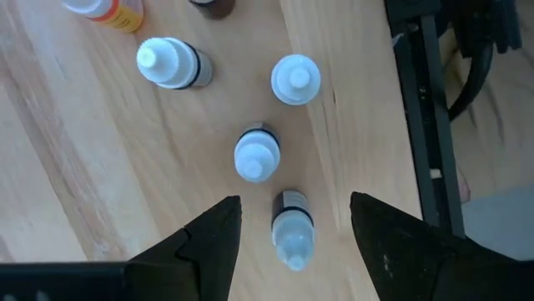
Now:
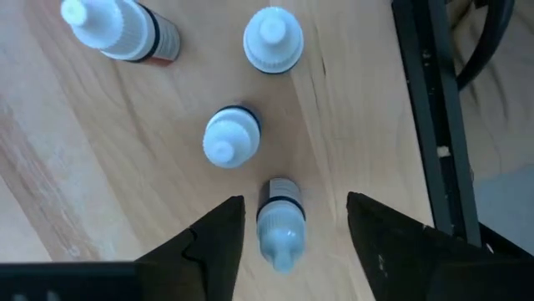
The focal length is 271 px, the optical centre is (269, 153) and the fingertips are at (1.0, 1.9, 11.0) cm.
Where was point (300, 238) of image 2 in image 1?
[310, 243]
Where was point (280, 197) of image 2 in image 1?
[293, 207]
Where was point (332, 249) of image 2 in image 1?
[334, 254]
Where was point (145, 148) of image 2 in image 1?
[175, 159]
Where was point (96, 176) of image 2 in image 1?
[130, 181]
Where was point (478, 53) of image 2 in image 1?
[466, 91]
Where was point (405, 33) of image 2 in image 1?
[405, 74]
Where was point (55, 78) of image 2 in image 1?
[101, 94]
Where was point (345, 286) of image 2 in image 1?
[345, 288]
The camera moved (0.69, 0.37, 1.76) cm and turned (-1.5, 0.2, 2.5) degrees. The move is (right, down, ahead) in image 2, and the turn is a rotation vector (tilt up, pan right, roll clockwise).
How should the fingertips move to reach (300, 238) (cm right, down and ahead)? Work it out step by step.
Same point in image 1: (310, 243)
Lens distortion: small
Without the rotation = (310, 243) rotated by (1.5, -0.2, -2.5) degrees = (312, 233)
Parallax in x = 312 − 300 = 12 px
Pixels from centre = 312 − 269 = 43 px
Depth = (focal length × move right − pixels from centre × move ahead) ÷ parallax = (271 × 0.69 − 43 × 1.76) ÷ 12 = (186.99 − 75.68) ÷ 12 = 111.31 ÷ 12 = 9.3 cm
Right of the camera = (x − centre x) × depth ÷ focal length = (300 − 269) × 9.3 ÷ 271 = 1.1 cm
Down from the camera = (y − centre y) × depth ÷ focal length = (238 − 153) × 9.3 ÷ 271 = 2.9 cm
Offset = (right, down, depth) − fingertips = (1.1, 2.9, 9.3) − (1.0, 1.9, 11.0) = (0.1, 1.0, -1.7) cm
Would closing now pinch that exact spot? yes
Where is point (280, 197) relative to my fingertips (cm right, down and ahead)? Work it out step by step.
Same point in image 1: (293, 207)
Lens distortion: small
Without the rotation = (293, 207) rotated by (1.5, -0.2, -2.5) degrees = (294, 199)
Parallax in x = 294 − 280 = 14 px
Pixels from centre = 294 − 269 = 25 px
Depth = (focal length × move right − pixels from centre × move ahead) ÷ parallax = (271 × 0.69 − 25 × 1.76) ÷ 14 = (186.99 − 44) ÷ 14 = 142.99 ÷ 14 = 10.2 cm
Right of the camera = (x − centre x) × depth ÷ focal length = (280 − 269) × 10.2 ÷ 271 = 0.4 cm
Down from the camera = (y − centre y) × depth ÷ focal length = (197 − 153) × 10.2 ÷ 271 = 1.7 cm
Offset = (right, down, depth) − fingertips = (0.4, 1.7, 10.2) − (1.0, 1.9, 11.0) = (-0.6, -0.2, -0.8) cm
Would closing now pinch that exact spot? yes
